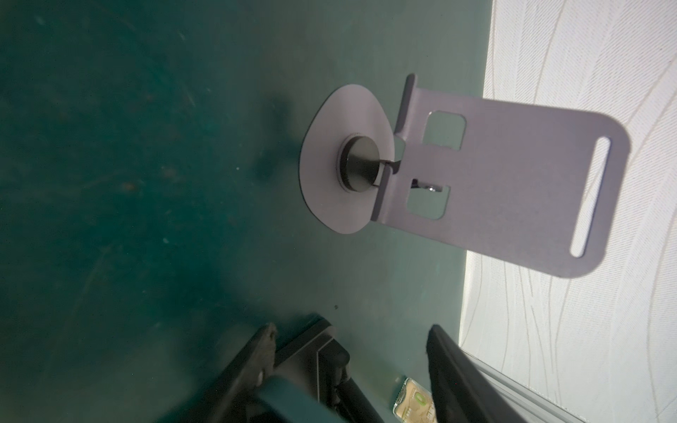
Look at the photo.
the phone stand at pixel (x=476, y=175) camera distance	9.6 cm
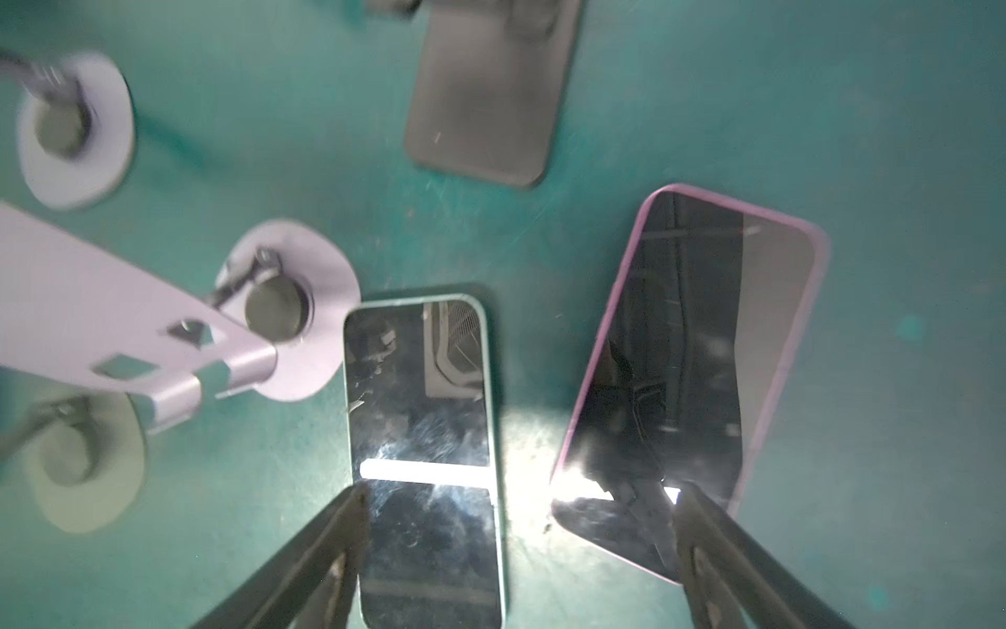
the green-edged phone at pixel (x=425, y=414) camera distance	17.0 cm
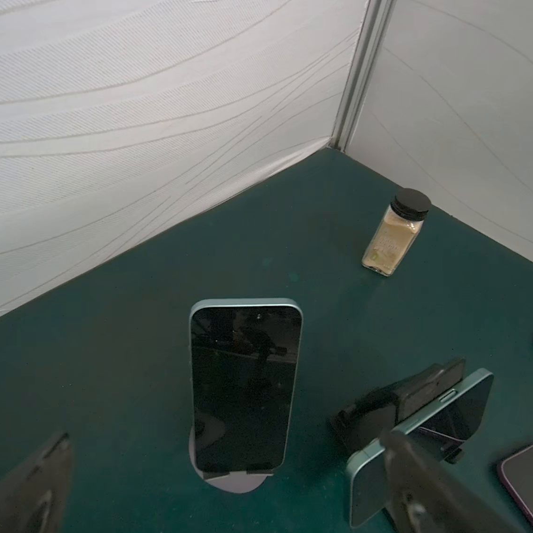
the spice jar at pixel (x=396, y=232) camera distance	39.0 cm
